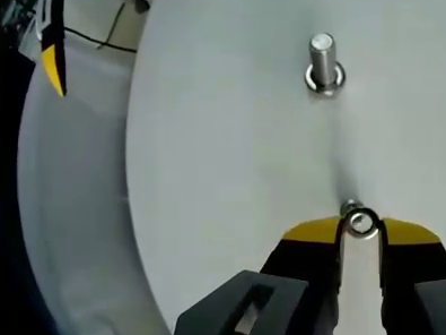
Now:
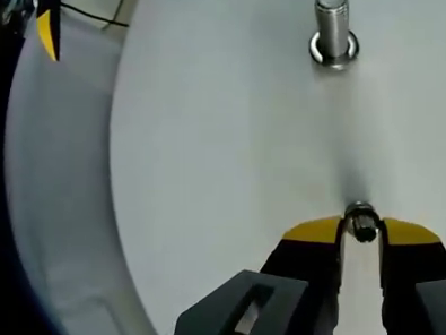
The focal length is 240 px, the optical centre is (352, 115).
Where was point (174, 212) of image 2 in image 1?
[189, 221]
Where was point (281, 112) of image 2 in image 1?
[282, 132]
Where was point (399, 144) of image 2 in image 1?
[382, 155]
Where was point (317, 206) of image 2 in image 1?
[316, 210]
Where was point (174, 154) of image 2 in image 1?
[188, 170]
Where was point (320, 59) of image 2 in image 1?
[313, 87]
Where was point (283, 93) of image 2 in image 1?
[284, 116]
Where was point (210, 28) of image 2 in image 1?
[215, 59]
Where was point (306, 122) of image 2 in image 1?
[304, 140]
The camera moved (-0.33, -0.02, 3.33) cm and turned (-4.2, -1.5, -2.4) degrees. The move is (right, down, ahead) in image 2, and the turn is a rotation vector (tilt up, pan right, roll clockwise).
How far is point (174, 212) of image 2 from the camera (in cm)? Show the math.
Match in image 1: (189, 221)
Lens distortion: too large to triangulate
Depth by eye ≈ 14.5 cm
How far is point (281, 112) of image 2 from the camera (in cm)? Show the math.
Match in image 1: (282, 132)
Lens distortion: small
With the camera's turn undone = (282, 132) rotated by (4.2, 1.5, 2.4) degrees = (289, 112)
Disparity in x = 289 - 281 = 8 px, too small to triangulate
Depth by eye ≈ 17.1 cm
